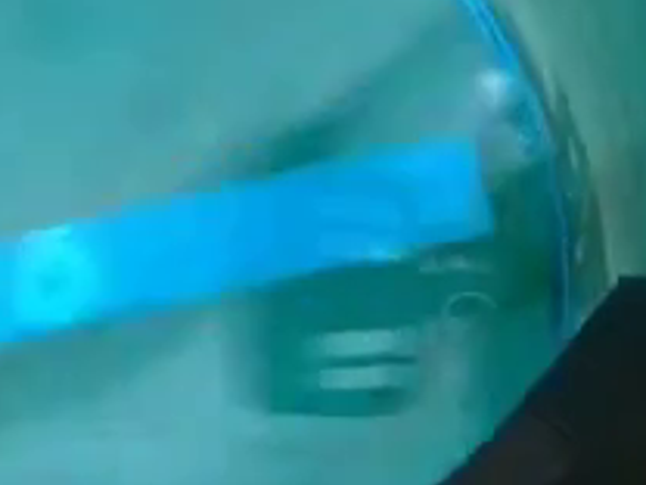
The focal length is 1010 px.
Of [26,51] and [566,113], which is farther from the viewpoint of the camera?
[26,51]

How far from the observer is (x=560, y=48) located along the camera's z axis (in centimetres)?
10.1

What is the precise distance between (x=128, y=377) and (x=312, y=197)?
1.27 inches

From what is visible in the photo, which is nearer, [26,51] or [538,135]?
[538,135]

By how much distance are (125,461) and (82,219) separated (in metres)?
0.03

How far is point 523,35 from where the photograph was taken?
103mm

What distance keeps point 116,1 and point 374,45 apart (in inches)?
1.22

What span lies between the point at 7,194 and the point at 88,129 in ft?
0.04

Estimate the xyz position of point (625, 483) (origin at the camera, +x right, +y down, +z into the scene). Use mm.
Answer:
(19, 15, 61)

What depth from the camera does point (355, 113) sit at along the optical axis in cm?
11.2

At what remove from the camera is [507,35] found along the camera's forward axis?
0.10 m

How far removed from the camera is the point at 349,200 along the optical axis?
0.11 m

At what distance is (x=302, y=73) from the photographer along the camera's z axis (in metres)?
0.11

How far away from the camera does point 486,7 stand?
0.10m

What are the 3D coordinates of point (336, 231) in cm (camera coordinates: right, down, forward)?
(0.2, -0.1, 11.5)

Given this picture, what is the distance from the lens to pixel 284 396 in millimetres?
121

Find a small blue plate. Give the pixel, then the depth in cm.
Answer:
(104,125), 12.5 cm
